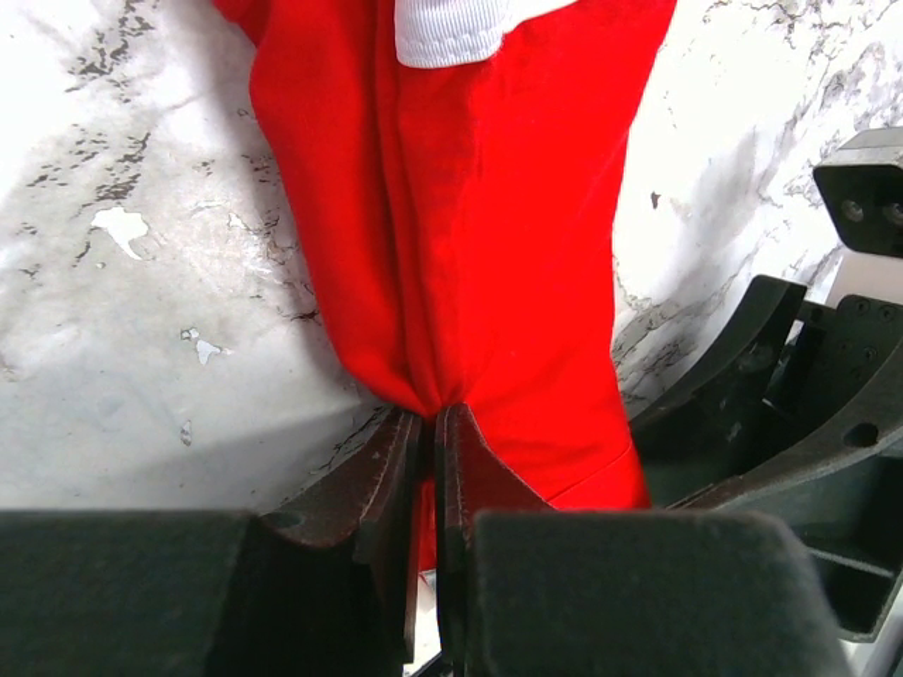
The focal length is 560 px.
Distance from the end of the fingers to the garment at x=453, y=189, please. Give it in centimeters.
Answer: Straight-line range from the fingertips to the garment at x=453, y=189: 6.5 cm.
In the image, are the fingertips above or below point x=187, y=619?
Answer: The fingertips appear above point x=187, y=619 in the image.
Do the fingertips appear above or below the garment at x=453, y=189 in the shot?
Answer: The fingertips appear below the garment at x=453, y=189 in the shot.
